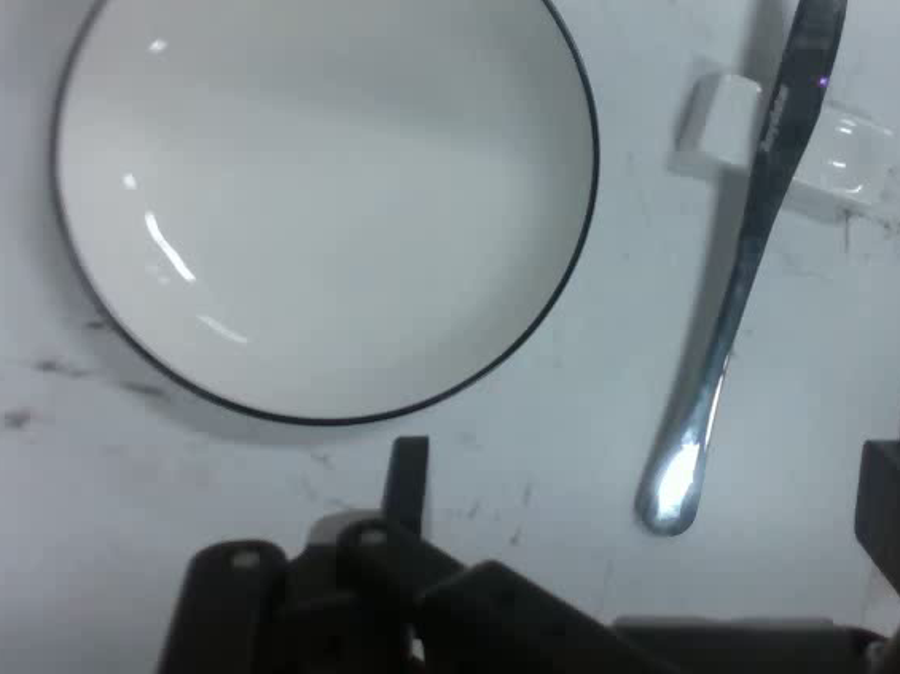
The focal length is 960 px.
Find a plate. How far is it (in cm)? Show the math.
Location: (325, 166)
Opposite edges: (54, 167), (596, 167)
Size in the image = 596 - 54 = 542 px
Real size: about 18.0 cm
Depth = focal length * real size / size in the image = 960 * 18.0 / 542 = 31.9 cm
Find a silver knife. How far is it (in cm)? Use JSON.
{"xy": [747, 244], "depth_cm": 36.0}
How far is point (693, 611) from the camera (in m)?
0.380
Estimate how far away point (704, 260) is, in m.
0.369
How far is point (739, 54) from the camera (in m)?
0.366
